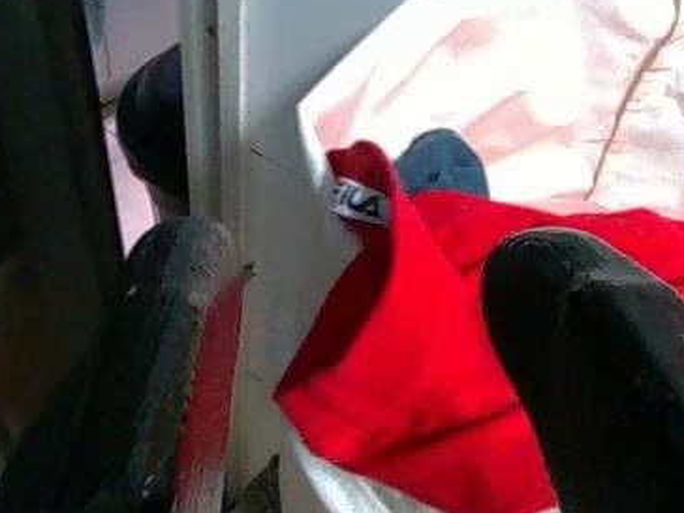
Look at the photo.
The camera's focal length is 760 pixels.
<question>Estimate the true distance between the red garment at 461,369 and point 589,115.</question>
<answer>0.343 meters</answer>
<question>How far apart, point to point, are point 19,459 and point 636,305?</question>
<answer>0.058 meters</answer>
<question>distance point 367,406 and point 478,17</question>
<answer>0.266 meters</answer>
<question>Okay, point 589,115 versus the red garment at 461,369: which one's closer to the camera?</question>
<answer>The red garment at 461,369</answer>
